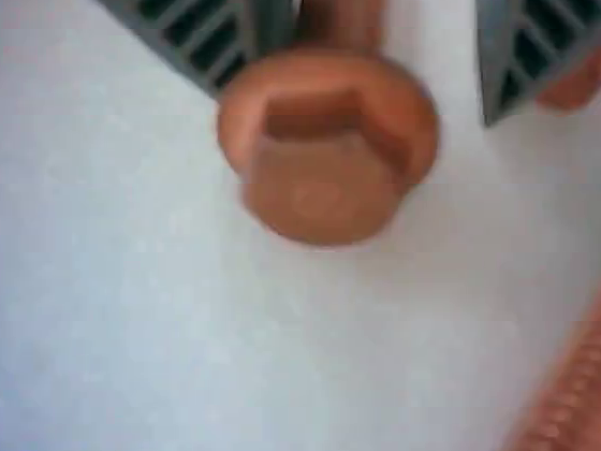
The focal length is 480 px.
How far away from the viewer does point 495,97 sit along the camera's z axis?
0.11 meters

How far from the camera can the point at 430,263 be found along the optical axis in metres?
0.12

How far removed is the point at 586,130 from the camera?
0.312ft

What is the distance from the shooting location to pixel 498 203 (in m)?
0.11

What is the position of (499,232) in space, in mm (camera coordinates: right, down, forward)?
(46, 2, 111)

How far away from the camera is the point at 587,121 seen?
94 millimetres

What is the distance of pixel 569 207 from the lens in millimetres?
106

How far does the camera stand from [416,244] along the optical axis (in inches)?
4.51

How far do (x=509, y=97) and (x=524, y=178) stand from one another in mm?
20

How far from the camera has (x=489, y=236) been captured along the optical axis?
0.11 meters

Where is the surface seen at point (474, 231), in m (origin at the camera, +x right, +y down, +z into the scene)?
(0.040, 0.001, 0.112)

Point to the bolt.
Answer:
[328,143]
